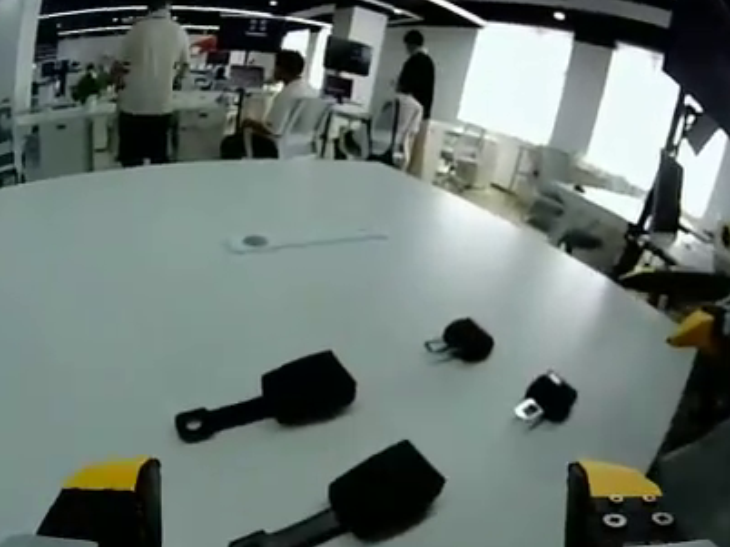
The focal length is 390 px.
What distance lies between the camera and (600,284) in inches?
27.99

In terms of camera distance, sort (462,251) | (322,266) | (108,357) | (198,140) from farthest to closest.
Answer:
(198,140) → (462,251) → (322,266) → (108,357)

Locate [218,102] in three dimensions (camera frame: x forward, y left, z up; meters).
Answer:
(2.683, 1.152, 1.361)

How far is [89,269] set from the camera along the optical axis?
42.6cm

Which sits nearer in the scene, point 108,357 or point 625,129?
point 108,357

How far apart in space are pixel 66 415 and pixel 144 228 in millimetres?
395

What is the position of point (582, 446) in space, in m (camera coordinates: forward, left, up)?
(0.317, -0.221, -0.174)

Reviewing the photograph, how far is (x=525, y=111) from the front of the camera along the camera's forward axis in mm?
4391

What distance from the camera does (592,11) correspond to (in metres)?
3.086

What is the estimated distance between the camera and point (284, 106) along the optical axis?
232.6 centimetres

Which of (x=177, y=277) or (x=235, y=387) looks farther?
(x=177, y=277)

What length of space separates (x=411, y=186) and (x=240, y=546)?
1005mm

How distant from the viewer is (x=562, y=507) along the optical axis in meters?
0.251

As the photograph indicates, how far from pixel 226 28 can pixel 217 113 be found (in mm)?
865

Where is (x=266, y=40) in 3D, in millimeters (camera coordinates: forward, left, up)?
(2766, 830, 1983)

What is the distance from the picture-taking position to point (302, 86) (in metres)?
2.328

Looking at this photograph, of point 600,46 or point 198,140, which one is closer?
point 198,140

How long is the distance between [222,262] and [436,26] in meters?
6.291

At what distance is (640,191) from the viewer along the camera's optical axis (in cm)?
339.8

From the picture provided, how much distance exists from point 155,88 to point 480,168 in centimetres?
350.1

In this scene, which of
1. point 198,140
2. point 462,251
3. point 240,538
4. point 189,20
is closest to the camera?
point 240,538

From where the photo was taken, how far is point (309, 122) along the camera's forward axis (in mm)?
2474

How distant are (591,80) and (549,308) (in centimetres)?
465.2
